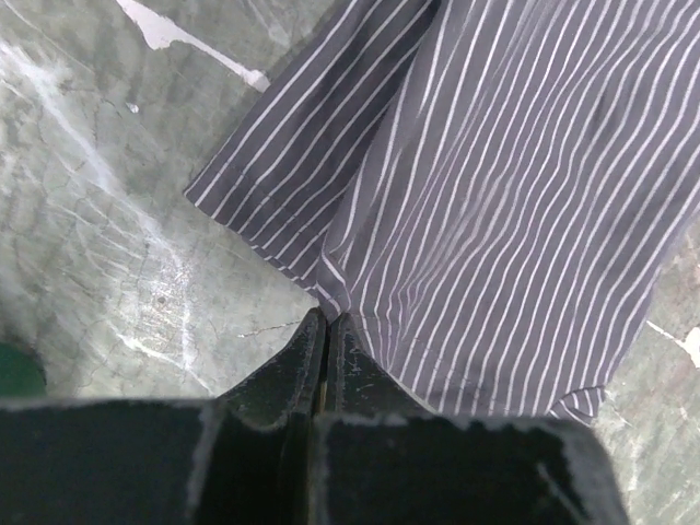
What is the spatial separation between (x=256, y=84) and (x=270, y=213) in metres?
0.045

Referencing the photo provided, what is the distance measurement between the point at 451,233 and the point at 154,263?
11.5cm

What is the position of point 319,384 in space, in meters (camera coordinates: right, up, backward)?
(-0.006, -0.024, -0.091)

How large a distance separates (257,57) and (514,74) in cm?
9.4

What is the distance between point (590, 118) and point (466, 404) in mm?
132

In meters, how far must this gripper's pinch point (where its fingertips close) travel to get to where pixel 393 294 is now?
0.048

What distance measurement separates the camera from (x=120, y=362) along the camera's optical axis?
0.598 feet

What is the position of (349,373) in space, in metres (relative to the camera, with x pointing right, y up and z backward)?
(0.000, -0.022, -0.091)

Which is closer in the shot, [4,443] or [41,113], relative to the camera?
[4,443]

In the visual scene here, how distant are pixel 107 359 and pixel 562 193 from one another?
0.632 feet

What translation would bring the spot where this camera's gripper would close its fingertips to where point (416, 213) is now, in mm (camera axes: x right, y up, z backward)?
(31, 37, -33)

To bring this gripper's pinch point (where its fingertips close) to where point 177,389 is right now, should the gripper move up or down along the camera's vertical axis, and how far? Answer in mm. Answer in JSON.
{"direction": "down", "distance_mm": 33}

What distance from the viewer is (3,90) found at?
0.146 m

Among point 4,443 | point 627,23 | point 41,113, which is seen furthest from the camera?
point 627,23

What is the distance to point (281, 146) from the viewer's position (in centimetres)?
16.7

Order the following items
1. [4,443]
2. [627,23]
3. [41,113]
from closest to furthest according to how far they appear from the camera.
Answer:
[4,443] → [41,113] → [627,23]

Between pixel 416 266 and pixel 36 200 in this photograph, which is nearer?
pixel 36 200

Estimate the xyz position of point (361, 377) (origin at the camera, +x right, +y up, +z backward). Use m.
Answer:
(0.002, -0.022, -0.090)

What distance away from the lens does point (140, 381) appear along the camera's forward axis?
0.612 feet

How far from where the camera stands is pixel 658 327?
0.784 feet

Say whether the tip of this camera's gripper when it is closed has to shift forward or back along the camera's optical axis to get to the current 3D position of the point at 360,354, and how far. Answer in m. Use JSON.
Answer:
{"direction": "back", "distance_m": 0.047}

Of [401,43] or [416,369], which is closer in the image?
[401,43]

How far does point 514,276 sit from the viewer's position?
0.661ft

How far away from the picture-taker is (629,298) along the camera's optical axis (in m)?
0.205

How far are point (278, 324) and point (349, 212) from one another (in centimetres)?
5.5

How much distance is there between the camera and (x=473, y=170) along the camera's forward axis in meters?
0.184

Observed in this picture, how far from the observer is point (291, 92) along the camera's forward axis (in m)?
0.163
